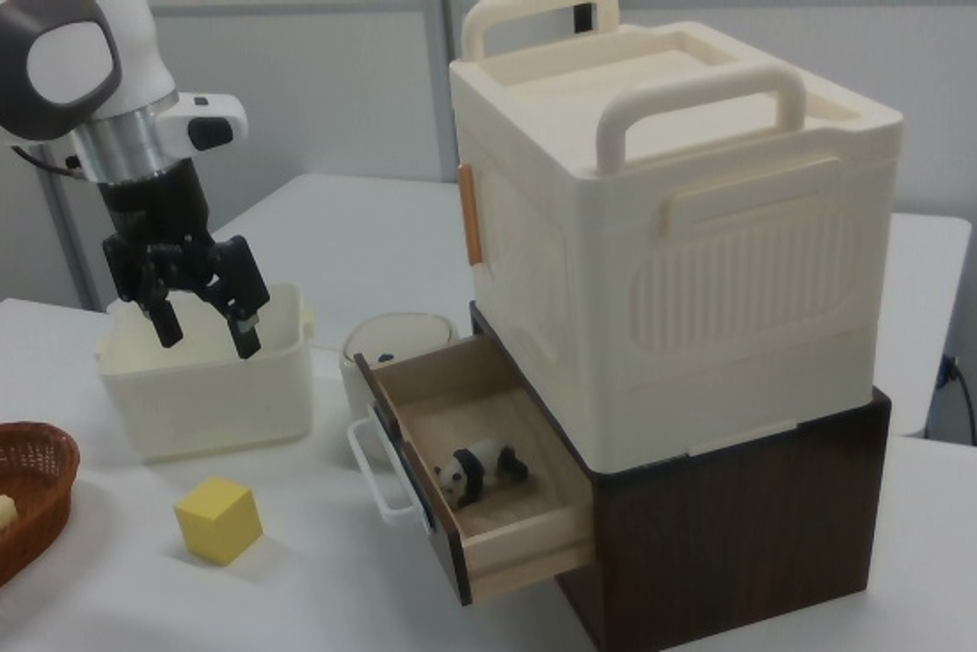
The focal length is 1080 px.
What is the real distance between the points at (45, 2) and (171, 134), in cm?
12.8
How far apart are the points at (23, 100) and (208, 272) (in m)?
0.220
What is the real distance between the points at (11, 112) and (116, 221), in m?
0.156
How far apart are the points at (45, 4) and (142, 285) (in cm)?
25.5
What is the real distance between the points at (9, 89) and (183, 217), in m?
0.179
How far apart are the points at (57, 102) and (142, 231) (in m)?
0.145
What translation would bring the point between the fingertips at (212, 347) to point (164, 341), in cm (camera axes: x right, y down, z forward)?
-4.4, -0.6, 1.3
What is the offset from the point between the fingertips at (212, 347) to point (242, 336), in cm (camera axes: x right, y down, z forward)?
3.3, -0.6, -4.2
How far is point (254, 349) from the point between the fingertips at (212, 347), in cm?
5.5
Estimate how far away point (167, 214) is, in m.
0.824
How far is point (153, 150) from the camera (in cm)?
79.3
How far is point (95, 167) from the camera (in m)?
0.799
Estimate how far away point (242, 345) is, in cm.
88.7
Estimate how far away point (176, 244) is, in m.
0.853
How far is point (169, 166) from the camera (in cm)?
82.2
